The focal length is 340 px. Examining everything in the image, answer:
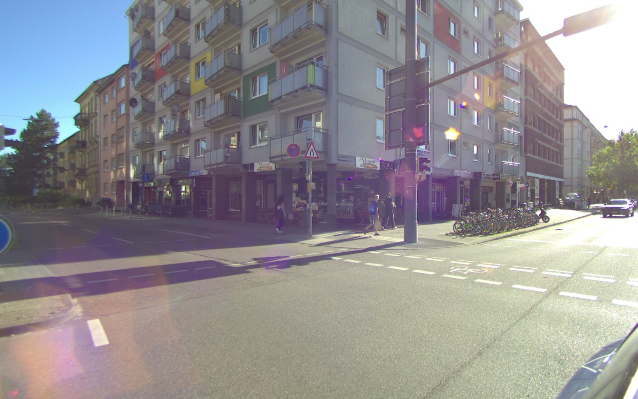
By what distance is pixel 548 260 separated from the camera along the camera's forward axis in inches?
354

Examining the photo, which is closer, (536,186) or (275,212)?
(275,212)

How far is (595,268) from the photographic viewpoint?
781 cm

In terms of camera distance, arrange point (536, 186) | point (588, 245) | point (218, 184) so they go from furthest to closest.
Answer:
1. point (536, 186)
2. point (218, 184)
3. point (588, 245)

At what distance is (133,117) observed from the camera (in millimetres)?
33762

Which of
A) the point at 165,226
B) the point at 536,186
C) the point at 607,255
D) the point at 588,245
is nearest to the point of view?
the point at 607,255

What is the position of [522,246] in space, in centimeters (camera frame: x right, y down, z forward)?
(693, 155, 1186)

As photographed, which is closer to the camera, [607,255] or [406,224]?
[607,255]

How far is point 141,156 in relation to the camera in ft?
113

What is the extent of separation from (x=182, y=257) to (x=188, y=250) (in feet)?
4.73

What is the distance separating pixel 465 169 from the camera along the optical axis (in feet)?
85.1

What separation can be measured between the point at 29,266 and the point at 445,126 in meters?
23.0

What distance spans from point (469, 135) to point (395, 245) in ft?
60.6

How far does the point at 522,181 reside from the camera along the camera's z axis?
120ft

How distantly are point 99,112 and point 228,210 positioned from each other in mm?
31134

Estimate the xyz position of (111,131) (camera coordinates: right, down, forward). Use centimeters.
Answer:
(-2582, -814, 4249)

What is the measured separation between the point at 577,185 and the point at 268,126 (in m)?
64.6

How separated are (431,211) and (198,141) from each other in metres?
17.6

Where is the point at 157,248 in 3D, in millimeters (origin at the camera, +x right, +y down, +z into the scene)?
(-5202, 1510, 11064)

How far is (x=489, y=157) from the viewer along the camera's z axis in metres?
29.5

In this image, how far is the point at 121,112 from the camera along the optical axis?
39.2m

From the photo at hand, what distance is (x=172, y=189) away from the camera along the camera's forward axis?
29.3 meters
